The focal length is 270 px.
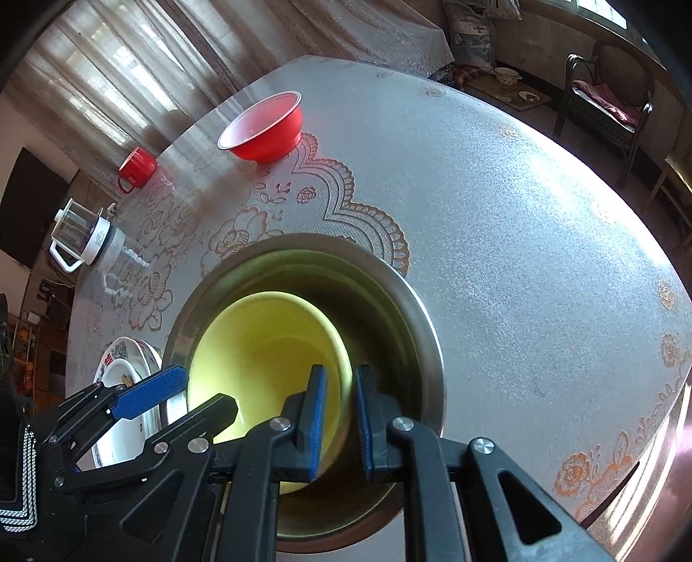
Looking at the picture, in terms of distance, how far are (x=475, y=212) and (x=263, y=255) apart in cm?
15.2

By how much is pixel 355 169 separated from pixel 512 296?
17.4 cm

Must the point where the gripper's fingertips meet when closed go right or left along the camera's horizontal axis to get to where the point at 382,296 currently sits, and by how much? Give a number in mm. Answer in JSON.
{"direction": "right", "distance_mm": 18}

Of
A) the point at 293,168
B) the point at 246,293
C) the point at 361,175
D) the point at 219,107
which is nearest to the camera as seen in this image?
the point at 246,293

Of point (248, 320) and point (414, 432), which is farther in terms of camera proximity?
point (248, 320)

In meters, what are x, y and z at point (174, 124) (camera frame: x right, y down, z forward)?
(-1.040, -1.119, 1.155)

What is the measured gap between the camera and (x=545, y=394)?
114 mm

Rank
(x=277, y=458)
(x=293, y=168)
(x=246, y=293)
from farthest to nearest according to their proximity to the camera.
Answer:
(x=293, y=168) → (x=246, y=293) → (x=277, y=458)

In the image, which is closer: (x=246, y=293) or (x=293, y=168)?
(x=246, y=293)

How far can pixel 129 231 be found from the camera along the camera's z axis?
412 millimetres

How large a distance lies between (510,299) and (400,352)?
8.9 centimetres

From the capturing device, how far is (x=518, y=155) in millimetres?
173

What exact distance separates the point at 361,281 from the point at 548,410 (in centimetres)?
13.5

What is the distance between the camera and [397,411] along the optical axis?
88 mm

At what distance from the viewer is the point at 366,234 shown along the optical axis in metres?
0.195

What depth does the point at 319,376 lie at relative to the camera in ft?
0.346

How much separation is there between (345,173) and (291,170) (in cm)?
7.0

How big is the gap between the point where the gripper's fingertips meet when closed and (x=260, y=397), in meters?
0.056

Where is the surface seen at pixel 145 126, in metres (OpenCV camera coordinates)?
(-1.215, -1.098, 1.051)

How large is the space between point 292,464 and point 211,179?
389 millimetres

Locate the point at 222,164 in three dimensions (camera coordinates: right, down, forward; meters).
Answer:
(-0.174, -0.205, 0.333)

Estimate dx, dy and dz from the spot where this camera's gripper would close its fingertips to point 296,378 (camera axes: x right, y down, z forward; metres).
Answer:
(-0.025, 0.006, 0.013)

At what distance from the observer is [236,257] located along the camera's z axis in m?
0.155

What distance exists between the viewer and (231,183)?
0.978 feet

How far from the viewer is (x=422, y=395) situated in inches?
3.75

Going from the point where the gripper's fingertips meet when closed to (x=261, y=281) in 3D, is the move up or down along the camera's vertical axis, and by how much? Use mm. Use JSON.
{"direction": "up", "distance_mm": 49}

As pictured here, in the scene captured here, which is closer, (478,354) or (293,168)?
(478,354)
